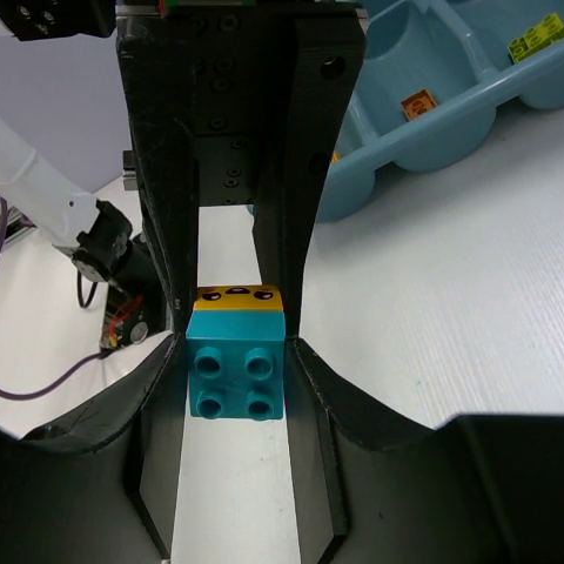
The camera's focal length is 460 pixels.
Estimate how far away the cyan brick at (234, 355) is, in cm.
15.0
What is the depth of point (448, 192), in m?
0.46
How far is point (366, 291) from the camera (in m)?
0.45
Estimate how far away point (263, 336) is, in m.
0.14
